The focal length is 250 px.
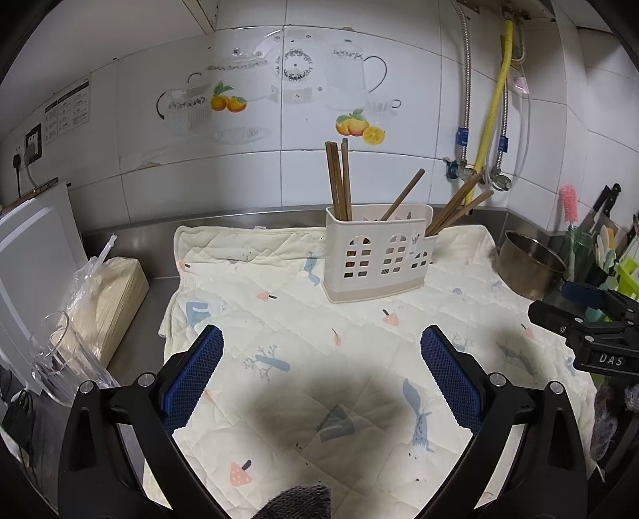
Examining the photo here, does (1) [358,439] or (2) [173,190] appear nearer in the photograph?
(1) [358,439]

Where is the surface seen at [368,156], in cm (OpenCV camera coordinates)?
(9.1, -19.9, 44.6)

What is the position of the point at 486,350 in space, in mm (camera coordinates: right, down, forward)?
(251, 140, 294)

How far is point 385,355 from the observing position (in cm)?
30.4

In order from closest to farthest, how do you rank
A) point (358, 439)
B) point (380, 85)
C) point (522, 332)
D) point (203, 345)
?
point (203, 345)
point (358, 439)
point (522, 332)
point (380, 85)

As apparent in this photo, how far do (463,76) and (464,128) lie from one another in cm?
14.1

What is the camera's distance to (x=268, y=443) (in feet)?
0.635

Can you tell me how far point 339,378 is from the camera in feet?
0.897

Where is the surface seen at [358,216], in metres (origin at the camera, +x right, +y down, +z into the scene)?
(0.058, -0.068, 0.390)

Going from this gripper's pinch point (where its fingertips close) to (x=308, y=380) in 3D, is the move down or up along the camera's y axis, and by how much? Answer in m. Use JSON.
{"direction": "down", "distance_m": 0.112}

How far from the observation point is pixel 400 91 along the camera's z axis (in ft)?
1.266

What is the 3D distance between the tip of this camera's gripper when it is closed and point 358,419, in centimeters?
17.4

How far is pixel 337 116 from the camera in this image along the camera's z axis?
396mm

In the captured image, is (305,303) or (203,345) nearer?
(203,345)

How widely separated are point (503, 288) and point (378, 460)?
1.448 feet

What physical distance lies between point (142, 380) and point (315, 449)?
0.679 ft

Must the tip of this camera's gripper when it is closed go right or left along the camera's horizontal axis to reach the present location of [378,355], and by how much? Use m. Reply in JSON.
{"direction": "right", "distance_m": 0.076}

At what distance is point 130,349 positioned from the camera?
0.278 metres

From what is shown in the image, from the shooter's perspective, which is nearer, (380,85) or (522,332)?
(522,332)

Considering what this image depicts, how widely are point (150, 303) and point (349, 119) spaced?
50.4cm

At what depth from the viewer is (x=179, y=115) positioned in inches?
12.91

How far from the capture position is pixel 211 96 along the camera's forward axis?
12.87 inches

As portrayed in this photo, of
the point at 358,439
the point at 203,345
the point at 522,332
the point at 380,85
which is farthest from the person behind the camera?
the point at 380,85

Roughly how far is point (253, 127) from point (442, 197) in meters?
0.444

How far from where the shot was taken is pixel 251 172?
416 millimetres

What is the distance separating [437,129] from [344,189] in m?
0.324

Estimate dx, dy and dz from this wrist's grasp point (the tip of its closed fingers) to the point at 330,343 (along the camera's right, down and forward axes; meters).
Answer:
(0.013, 0.082, 0.193)
